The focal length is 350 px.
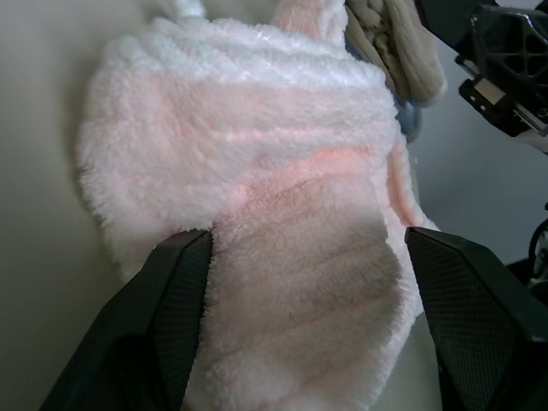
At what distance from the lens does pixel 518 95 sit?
0.140 metres

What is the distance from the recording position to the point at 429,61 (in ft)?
0.892

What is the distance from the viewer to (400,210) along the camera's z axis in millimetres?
169

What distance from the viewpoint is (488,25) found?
4.87 inches

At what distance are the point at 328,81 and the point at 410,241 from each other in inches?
1.98

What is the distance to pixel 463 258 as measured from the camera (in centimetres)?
7.3

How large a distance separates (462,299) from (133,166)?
8.2cm

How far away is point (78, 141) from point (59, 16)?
0.038 metres

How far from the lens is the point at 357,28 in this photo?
239mm

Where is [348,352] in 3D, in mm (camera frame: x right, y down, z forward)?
(18, 36, 84)

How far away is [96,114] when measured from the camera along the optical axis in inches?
3.32

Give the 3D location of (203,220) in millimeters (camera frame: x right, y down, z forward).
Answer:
(-19, 4, 92)

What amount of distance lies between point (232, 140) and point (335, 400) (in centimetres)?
6.8

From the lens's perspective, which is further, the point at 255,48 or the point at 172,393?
the point at 255,48

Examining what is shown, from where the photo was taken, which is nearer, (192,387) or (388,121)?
(192,387)

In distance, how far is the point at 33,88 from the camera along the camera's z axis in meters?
0.082

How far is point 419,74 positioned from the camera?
0.883 ft

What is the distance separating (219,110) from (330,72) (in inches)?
1.33

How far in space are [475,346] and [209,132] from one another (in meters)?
0.076

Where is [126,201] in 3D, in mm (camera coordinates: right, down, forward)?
(-36, -1, 85)
